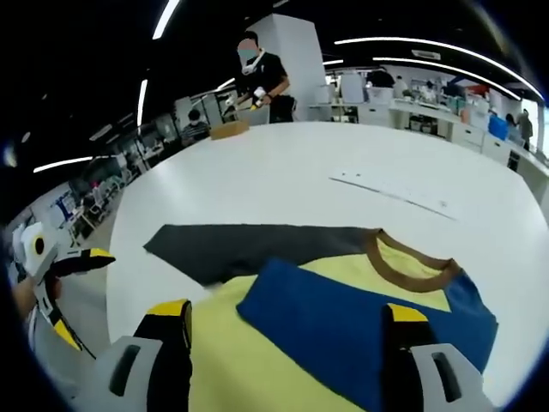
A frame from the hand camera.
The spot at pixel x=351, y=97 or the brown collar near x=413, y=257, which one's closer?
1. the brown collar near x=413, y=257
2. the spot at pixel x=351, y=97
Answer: 1
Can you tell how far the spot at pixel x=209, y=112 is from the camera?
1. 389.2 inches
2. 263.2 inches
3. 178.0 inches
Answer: 3
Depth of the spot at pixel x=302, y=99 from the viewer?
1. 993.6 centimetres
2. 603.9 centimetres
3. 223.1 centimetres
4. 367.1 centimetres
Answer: 3
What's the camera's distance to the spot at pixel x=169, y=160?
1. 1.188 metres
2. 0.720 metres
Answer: 1
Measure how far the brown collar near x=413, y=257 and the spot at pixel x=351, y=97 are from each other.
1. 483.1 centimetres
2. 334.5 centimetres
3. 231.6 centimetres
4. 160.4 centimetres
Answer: 3
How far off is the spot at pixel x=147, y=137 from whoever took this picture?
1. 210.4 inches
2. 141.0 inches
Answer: 2
